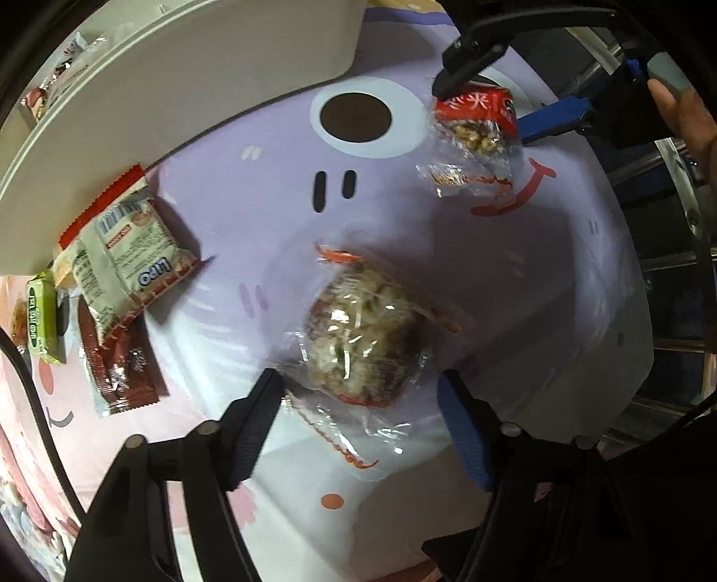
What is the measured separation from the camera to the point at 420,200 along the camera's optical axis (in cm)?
12.1

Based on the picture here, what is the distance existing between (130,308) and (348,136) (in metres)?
0.137

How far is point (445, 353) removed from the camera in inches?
4.70

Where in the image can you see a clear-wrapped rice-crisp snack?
[363,345]

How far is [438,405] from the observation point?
11.8 cm

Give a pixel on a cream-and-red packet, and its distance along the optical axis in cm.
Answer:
(126, 251), 9.5 cm

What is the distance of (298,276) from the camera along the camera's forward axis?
116 millimetres

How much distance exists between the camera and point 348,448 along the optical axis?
115mm

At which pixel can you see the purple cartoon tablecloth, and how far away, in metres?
(269, 179), 0.116 metres

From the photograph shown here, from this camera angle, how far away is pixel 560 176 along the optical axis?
0.425 feet

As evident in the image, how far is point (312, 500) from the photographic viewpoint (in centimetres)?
11.3

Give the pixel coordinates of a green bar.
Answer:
(43,323)

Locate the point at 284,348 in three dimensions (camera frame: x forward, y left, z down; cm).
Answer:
(11.4, 3.1, 1.9)

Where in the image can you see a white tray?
(179,90)

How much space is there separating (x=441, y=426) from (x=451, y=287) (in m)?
0.067

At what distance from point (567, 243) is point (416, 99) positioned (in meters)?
0.123

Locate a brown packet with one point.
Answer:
(121, 372)

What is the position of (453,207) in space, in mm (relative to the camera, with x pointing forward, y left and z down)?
(122, -47, -46)

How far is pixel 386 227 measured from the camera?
0.119 metres

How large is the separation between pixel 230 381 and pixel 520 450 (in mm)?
117
